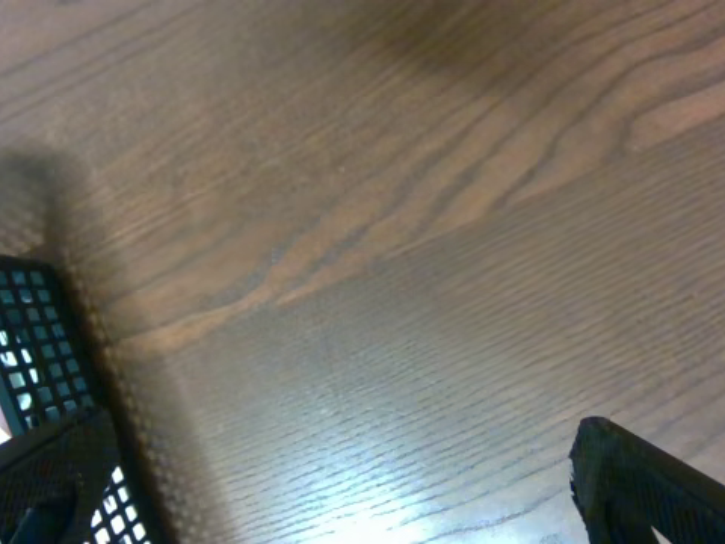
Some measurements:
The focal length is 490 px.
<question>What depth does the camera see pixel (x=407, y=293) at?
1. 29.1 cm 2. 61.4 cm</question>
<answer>1. 29.1 cm</answer>
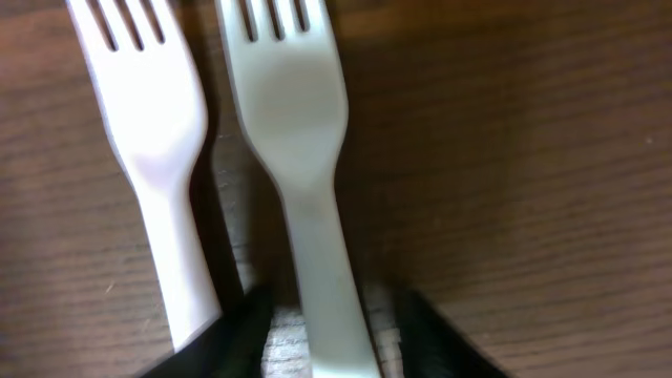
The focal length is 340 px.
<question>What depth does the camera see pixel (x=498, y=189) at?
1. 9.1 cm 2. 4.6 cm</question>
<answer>1. 9.1 cm</answer>
